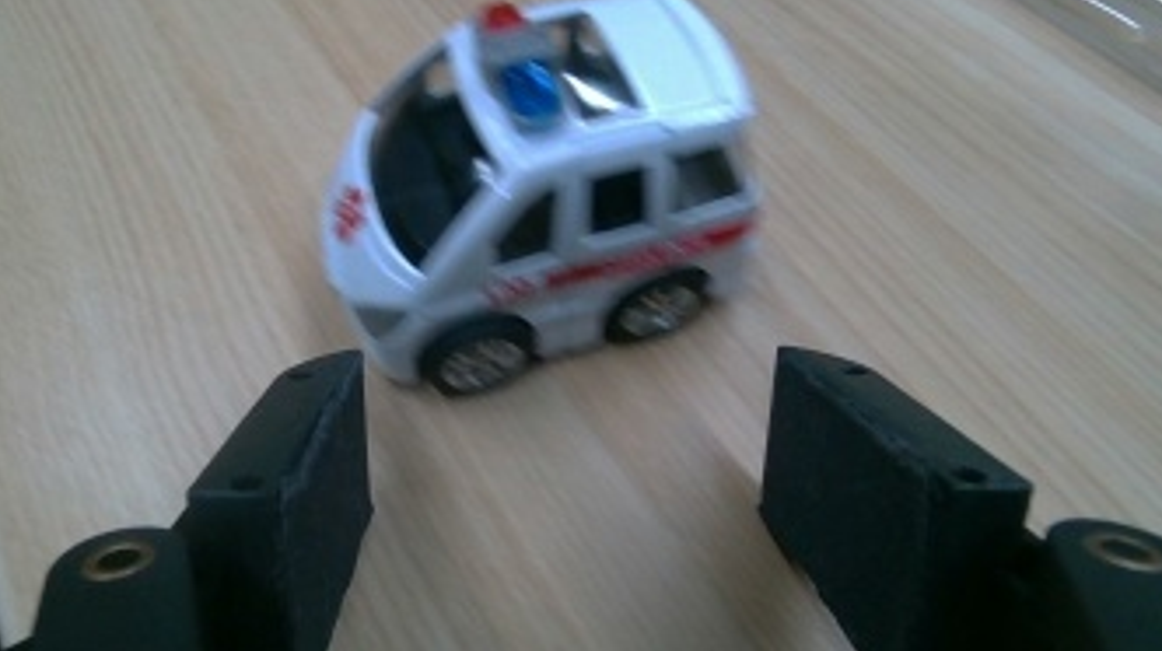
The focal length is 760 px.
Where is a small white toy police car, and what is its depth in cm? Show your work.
Pixel: (551, 180)
Opposite edges: (324, 250), (754, 113)
Size in the image = √((754 - 324)² + (250 - 113)²) = 451 px
Physical size ≈ 5.7 cm
Depth = focal length · physical size / size in the image = 760 · 5.7 / 451 = 9.6 cm
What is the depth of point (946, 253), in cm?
13.1
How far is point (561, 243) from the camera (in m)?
0.105
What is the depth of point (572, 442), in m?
0.115
